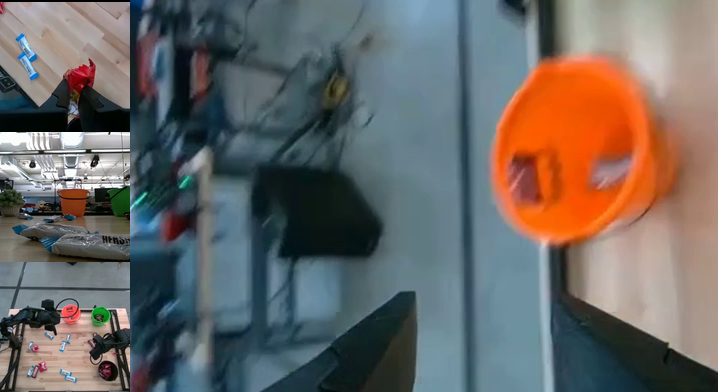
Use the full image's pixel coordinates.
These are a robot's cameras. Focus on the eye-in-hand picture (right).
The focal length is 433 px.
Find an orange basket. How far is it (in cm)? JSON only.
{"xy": [576, 151], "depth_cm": 49.4}
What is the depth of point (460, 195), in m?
1.964
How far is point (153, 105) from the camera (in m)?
2.687
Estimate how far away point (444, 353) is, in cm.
204.5
